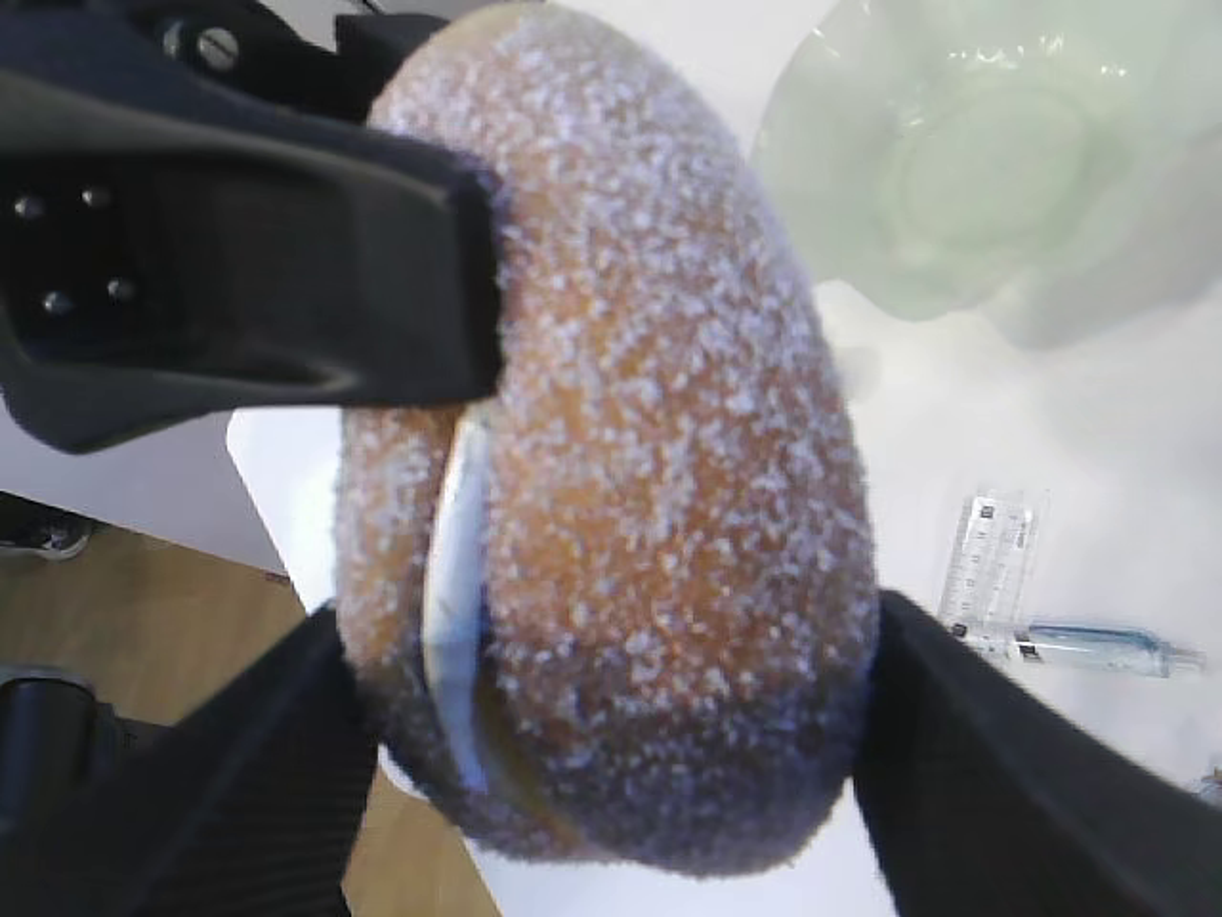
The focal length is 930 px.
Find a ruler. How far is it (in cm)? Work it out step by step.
Location: (995, 539)
Edge pixels: (977, 620), (1005, 495)
Apparent span = √((1005 − 977)² + (620 − 495)²) = 128 px
True span ≈ 5.6 cm
Distance = focal length × true span ÷ apparent span = 930 × 5.6 ÷ 128 = 40.7 cm
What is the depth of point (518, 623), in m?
0.084
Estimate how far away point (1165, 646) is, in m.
0.352
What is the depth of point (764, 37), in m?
0.626
